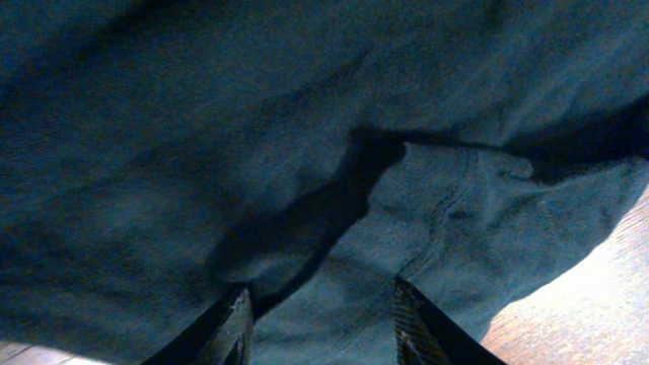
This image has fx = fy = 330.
Determine the vertical component, in the gripper camera image, of the dark fabric @ (186, 105)'s offset from the gripper's pointing line.
1. up 5.4 cm 2. down 5.4 cm
Answer: 1.
How far left or right of the fingertips is the dark fabric @ (186, 105)?
1. right 3.2 cm 2. left 3.2 cm
Answer: 2.
How far must I push the gripper forward so the fingertips line up with the dark fabric @ (186, 105)?
Answer: 0.7 cm
